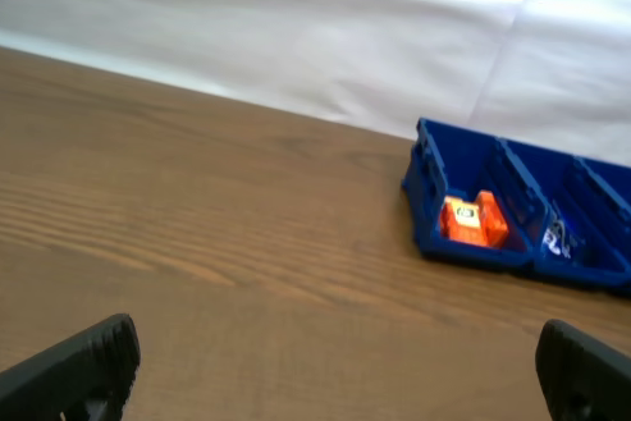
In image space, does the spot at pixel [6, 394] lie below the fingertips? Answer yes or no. Yes
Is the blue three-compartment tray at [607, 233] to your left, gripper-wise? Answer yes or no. No
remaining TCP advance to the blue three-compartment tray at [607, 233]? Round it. About 29 centimetres
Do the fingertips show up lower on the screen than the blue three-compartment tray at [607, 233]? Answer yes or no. Yes
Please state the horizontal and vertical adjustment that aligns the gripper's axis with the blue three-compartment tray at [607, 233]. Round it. Right 26 centimetres, down 15 centimetres
